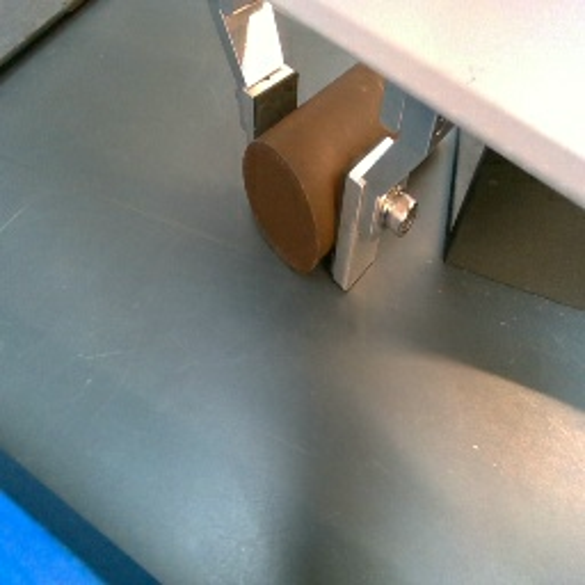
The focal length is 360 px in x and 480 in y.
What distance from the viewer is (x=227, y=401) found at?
0.393ft

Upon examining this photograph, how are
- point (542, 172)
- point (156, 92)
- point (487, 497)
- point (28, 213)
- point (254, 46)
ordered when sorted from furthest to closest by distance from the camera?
1. point (156, 92)
2. point (28, 213)
3. point (254, 46)
4. point (487, 497)
5. point (542, 172)

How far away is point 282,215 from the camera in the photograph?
0.137m

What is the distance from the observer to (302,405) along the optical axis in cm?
11.9

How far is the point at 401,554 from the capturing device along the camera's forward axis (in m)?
0.100

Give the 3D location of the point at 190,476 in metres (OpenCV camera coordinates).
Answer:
(-0.029, 0.042, 0.109)

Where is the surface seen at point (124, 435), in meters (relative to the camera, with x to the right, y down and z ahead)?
(-0.052, 0.034, 0.115)

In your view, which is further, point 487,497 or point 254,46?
point 254,46

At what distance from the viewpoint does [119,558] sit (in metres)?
0.085

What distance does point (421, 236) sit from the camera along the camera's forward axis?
0.151 meters

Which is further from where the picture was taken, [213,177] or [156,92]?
[156,92]

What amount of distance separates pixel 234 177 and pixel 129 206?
0.048 meters

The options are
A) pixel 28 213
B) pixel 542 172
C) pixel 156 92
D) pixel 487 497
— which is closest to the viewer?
pixel 542 172

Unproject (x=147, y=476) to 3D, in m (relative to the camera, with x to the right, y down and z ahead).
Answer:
(-0.042, 0.042, 0.109)

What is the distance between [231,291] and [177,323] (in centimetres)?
2.2

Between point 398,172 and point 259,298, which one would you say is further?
point 259,298

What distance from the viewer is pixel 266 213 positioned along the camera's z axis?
0.478 ft

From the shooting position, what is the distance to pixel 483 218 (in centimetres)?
12.6

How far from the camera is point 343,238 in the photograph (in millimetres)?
127

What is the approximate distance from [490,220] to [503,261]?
17mm

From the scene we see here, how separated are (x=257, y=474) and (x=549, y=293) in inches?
4.73

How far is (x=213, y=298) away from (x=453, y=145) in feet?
0.430

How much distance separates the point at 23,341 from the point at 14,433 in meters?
0.027
